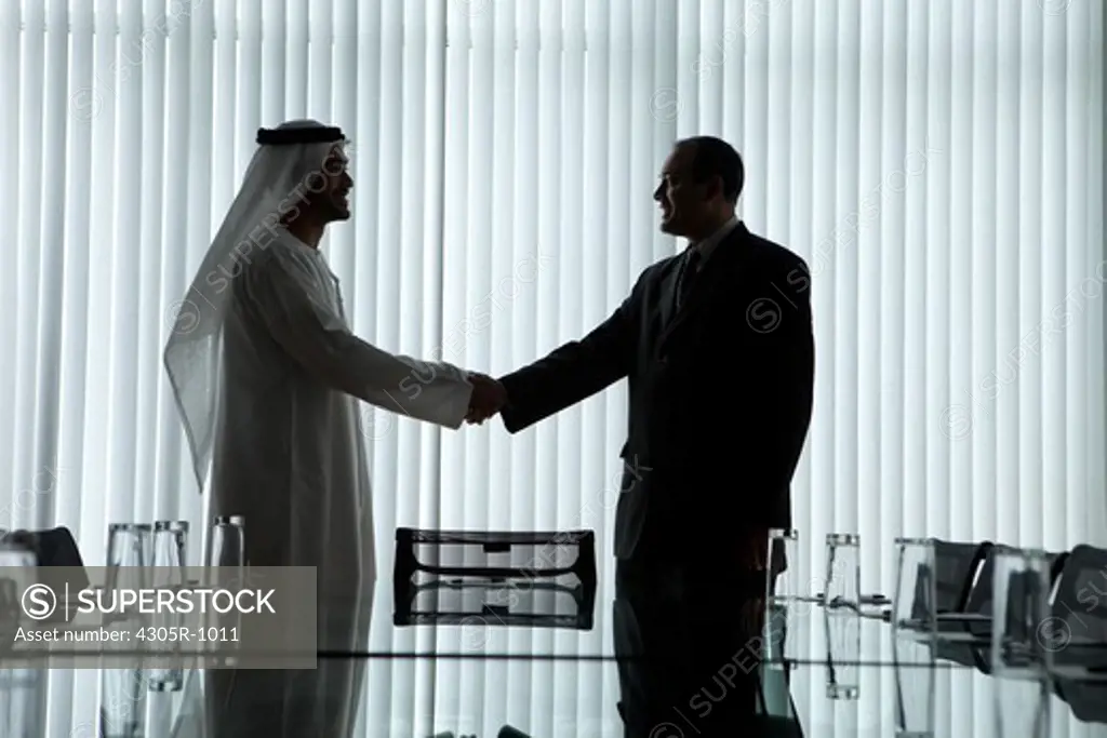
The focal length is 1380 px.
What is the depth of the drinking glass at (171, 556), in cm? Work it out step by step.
Edges: (171, 520), (165, 691)
Real span ≈ 20.1 cm
Span in the image = √((171 − 165)² + (691 − 520)²) = 171 px
Distance from the camera = focal length × real span / span in the image = 1380 × 20.1 / 171 = 162.2 cm
